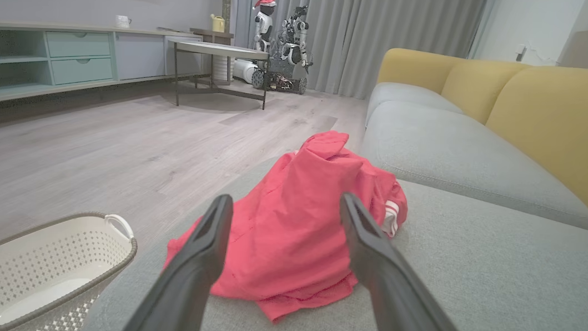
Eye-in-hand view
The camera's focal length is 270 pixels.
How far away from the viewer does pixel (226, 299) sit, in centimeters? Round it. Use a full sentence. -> From the viewpoint of this photo, pixel (226, 299) is 24 centimeters away.
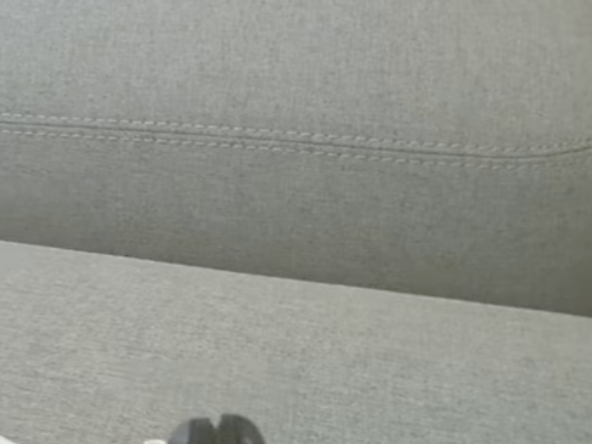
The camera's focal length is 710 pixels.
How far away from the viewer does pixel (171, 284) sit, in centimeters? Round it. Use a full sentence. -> From the viewpoint of this photo, pixel (171, 284) is 26 centimeters away.
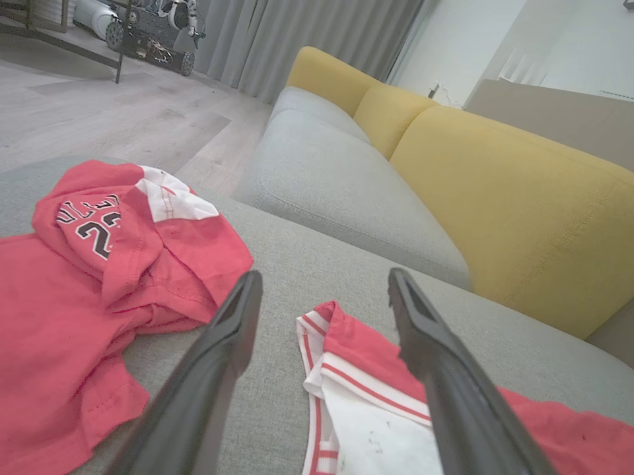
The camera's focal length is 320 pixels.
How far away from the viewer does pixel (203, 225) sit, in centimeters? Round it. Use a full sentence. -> From the viewpoint of this photo, pixel (203, 225) is 28 centimeters away.
